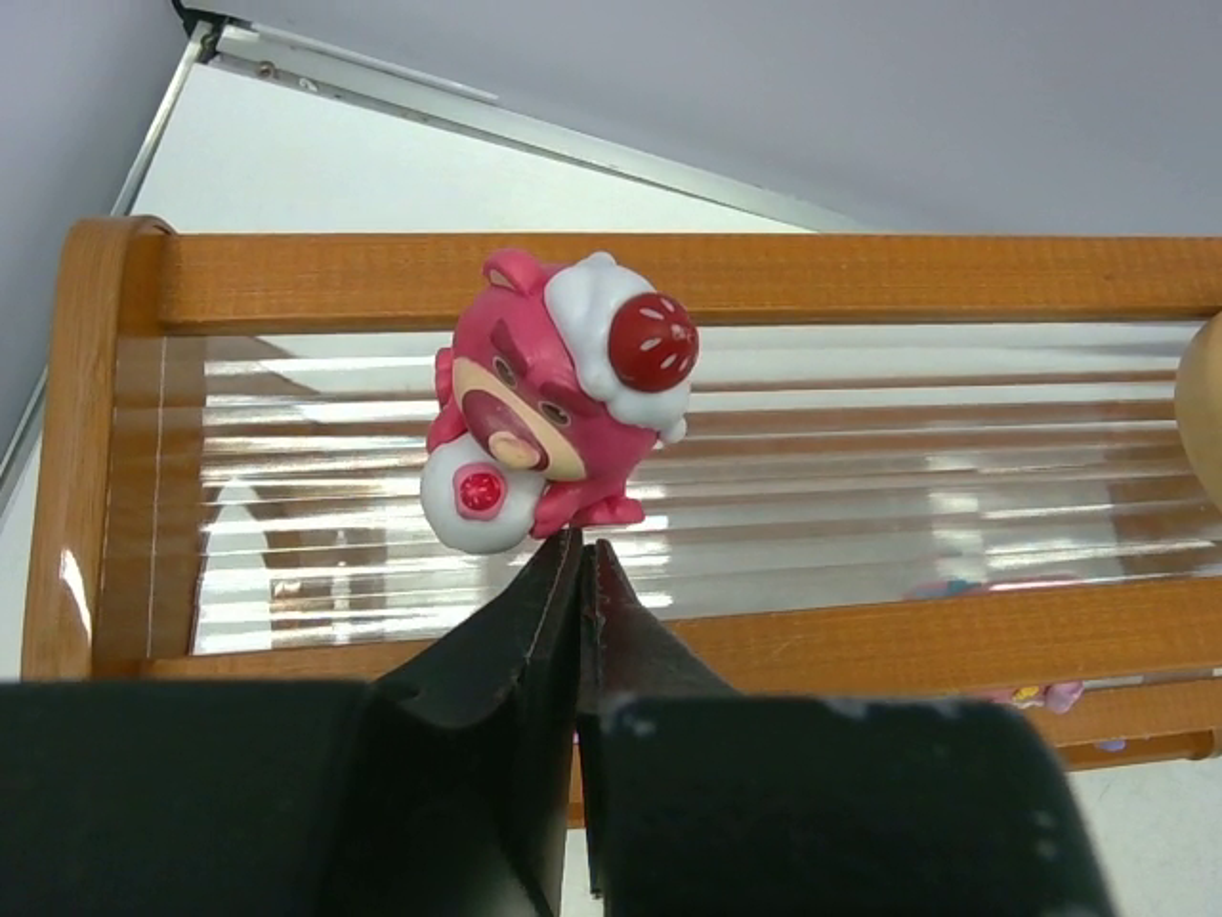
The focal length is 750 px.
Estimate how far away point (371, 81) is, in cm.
50.5
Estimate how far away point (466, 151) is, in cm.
48.9
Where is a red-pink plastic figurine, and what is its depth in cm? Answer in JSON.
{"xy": [566, 363], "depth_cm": 12.3}
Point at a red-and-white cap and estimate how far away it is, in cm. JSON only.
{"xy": [631, 339], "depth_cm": 11.8}
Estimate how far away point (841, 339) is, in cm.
17.9
